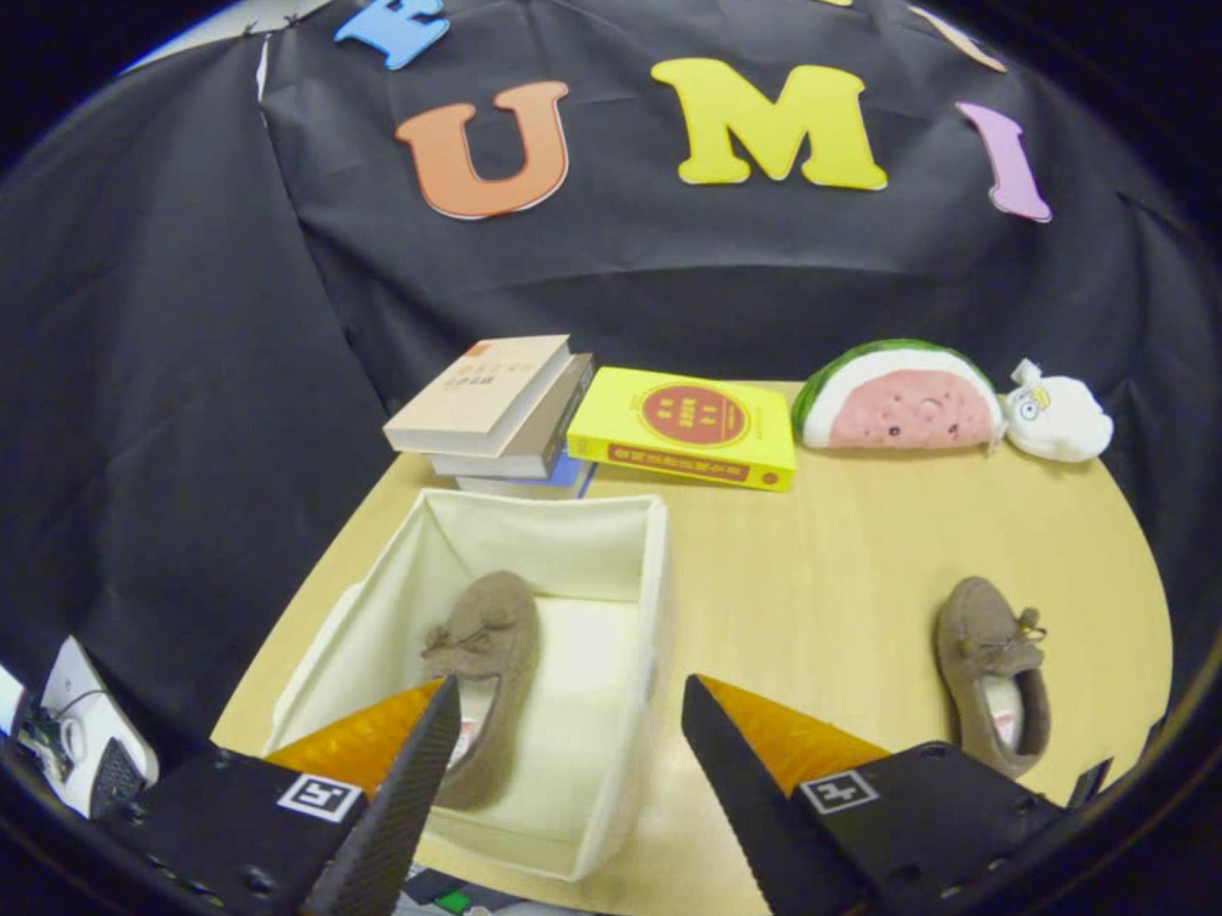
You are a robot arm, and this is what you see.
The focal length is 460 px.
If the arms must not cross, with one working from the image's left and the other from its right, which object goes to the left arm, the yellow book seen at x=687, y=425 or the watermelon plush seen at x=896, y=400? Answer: The yellow book.
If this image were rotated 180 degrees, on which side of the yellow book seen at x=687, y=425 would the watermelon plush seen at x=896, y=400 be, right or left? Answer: Left.
